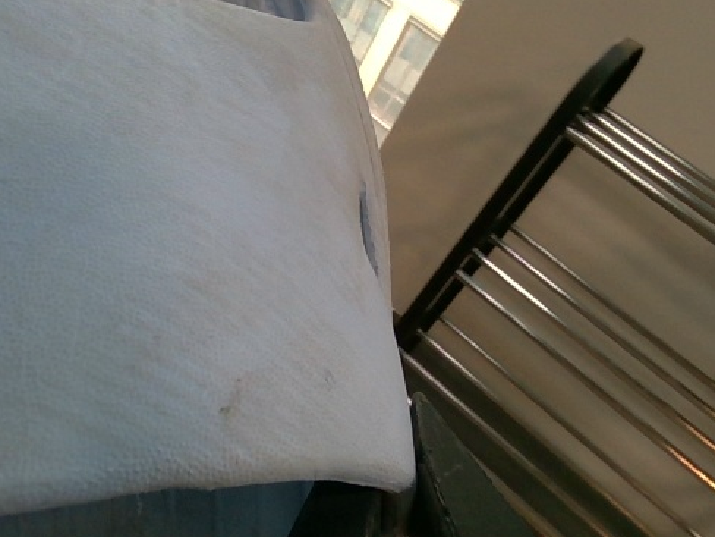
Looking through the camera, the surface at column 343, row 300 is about 7.6 centimetres away.
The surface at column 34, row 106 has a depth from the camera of 6.6 centimetres.
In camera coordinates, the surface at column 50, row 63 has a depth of 6.9 centimetres.
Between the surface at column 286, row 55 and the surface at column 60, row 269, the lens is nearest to the surface at column 60, row 269.
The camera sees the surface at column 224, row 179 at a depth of 7.0 centimetres.
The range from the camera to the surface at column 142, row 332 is 6.0 centimetres.
